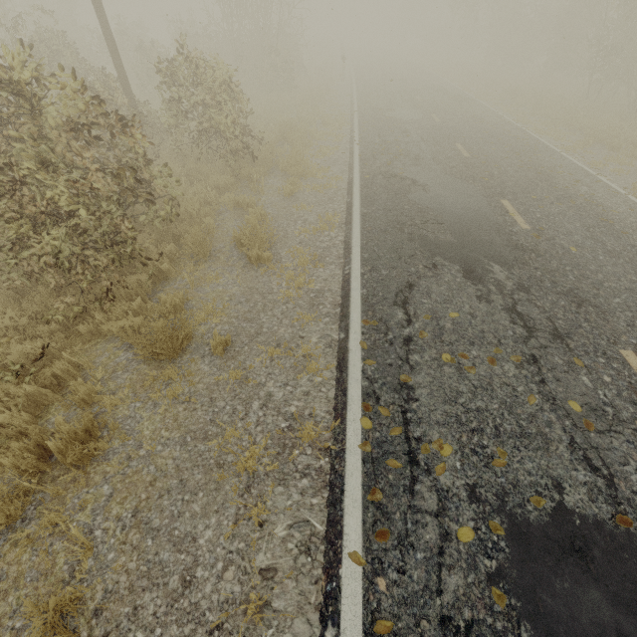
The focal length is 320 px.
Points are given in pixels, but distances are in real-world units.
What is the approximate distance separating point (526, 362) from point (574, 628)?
2.63 metres

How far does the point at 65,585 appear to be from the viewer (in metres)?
2.72

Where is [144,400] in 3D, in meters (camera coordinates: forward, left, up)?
(4.05, 2.21, -1.04)

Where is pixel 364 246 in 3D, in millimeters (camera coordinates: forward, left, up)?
(6512, -946, 1475)

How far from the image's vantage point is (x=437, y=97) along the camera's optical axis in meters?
18.8

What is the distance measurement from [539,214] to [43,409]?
992cm

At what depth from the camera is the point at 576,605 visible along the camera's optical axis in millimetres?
2457

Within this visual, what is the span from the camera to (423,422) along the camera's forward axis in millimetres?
3615

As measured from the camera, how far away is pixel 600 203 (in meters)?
7.97

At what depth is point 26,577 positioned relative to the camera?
2.76 metres

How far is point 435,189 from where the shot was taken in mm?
8469

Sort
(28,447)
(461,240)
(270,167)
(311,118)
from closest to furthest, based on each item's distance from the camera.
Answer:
(28,447) → (461,240) → (270,167) → (311,118)

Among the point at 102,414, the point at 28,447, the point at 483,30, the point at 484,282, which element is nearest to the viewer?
the point at 28,447

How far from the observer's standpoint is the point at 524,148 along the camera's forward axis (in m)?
11.3

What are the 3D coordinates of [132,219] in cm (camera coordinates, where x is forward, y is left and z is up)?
(712, 415, 221)

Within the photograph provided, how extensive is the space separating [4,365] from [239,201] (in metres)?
5.66

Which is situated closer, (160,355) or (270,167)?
(160,355)

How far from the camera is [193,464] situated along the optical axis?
3473 mm

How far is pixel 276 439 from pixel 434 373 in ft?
7.02

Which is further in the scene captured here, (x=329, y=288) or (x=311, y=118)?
(x=311, y=118)

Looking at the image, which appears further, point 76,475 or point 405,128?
point 405,128

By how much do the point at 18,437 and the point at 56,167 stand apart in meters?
3.64
